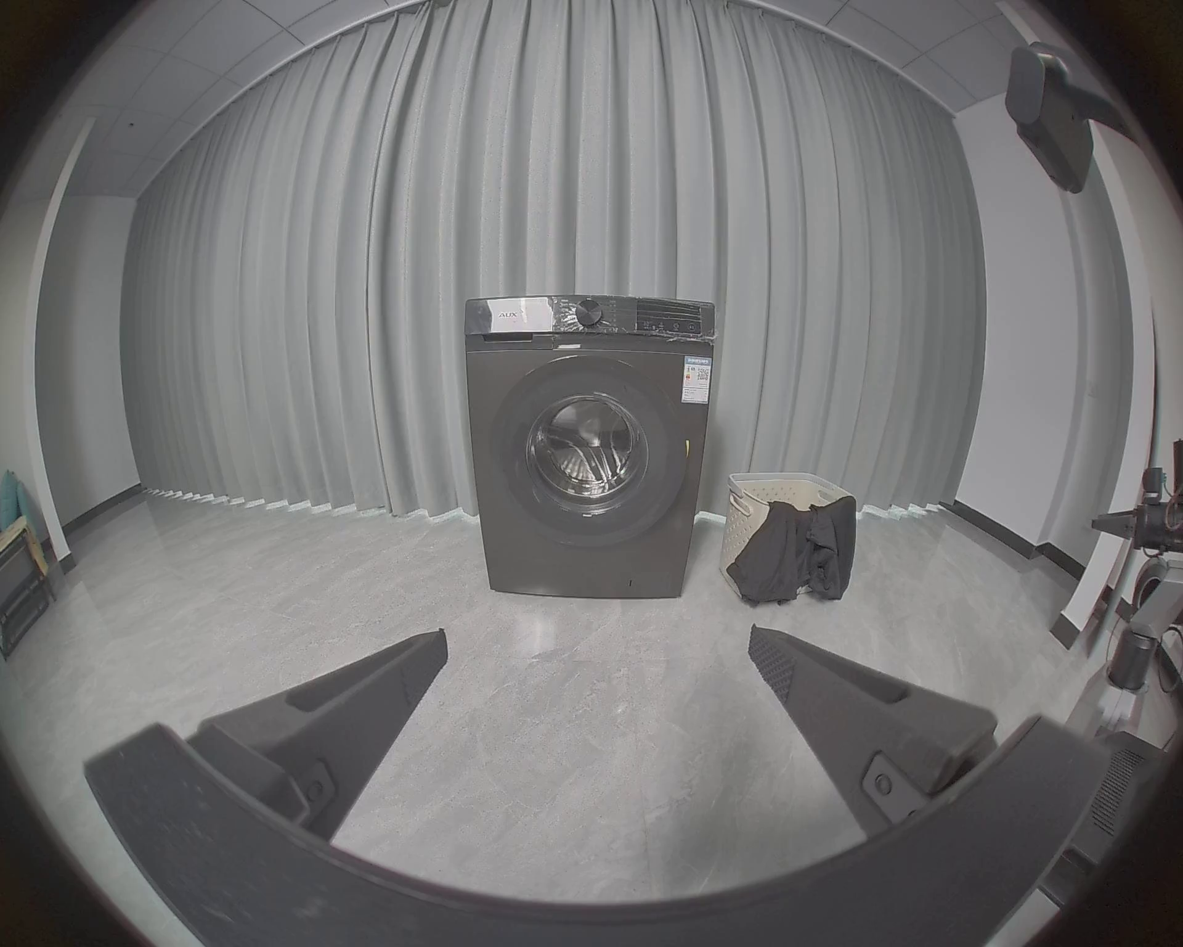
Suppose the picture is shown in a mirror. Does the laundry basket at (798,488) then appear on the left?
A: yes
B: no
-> A
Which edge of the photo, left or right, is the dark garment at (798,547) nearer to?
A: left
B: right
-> B
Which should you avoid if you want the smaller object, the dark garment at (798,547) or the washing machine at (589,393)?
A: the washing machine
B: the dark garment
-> A
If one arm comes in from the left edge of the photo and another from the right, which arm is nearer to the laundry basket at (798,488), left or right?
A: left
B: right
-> B
